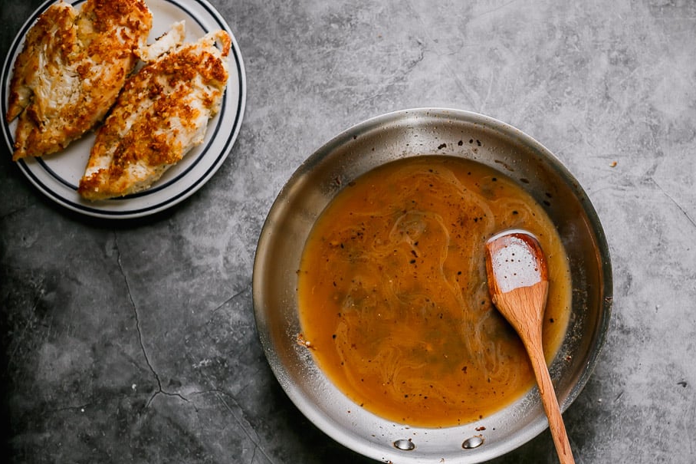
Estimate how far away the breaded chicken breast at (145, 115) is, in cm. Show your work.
Edges: (211, 32), (113, 198)
True span ≈ 16.4 cm
Apparent span = √((211 − 113)² + (198 − 32)²) = 193 px
Focal length ≈ 870 px
Distance from the camera = focal length × true span ÷ apparent span = 870 × 16.4 ÷ 193 = 73.9 cm
